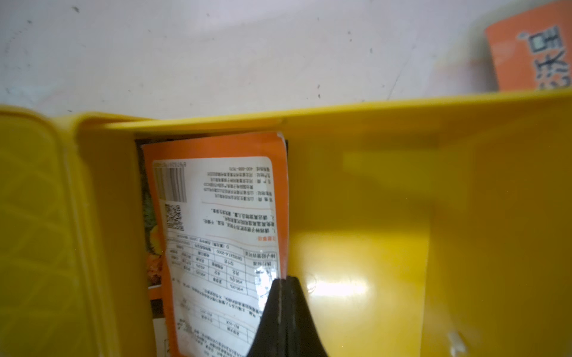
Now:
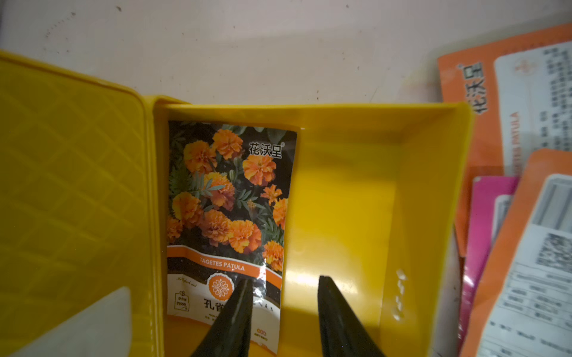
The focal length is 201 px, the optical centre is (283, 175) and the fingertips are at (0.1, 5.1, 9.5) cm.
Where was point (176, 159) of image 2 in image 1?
[148, 184]
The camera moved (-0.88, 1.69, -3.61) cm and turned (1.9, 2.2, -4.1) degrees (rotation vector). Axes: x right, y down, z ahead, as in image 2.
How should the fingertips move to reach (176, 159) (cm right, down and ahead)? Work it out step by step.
In image 1: (148, 184)
Lens distortion: small
Corrected for the turn = (148, 184) rotated by (-1.9, -2.2, 4.1) degrees = (136, 181)
Parallax in x = 136 − 176 = -40 px
Pixels from centre = 136 − 283 = -147 px
Depth = (focal length × move right − pixels from centre × move ahead) ÷ parallax = (201 × (-0.88) − (-147) × (-3.61)) ÷ (-40) = (-176.88 − 530.67) ÷ (-40) = -707.55 ÷ (-40) = 17.7 cm
Right of the camera = (x − centre x) × depth ÷ focal length = (176 − 283) × 17.7 ÷ 201 = -9.4 cm
Down from the camera = (y − centre y) × depth ÷ focal length = (159 − 175) × 17.7 ÷ 201 = -1.4 cm
From the fingertips = (right, down, depth) − fingertips = (-9.4, -1.4, 17.7) − (0.1, 5.1, 9.5) = (-9.5, -6.5, 8.2) cm
Between the fingers? no
